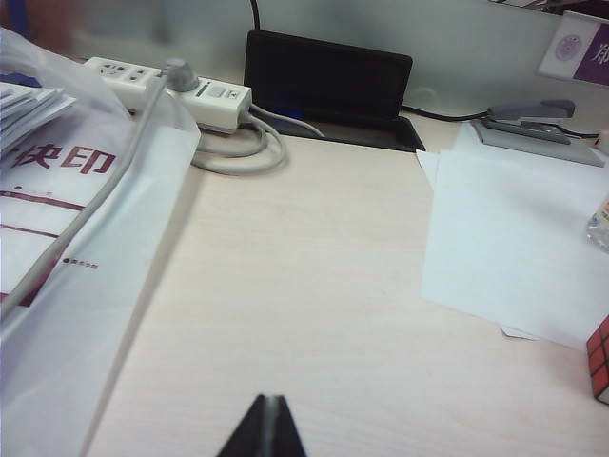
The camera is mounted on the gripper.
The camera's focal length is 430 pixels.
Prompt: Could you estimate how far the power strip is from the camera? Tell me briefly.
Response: Looks like 47.4 cm.

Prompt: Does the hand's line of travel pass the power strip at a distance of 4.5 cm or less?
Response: No

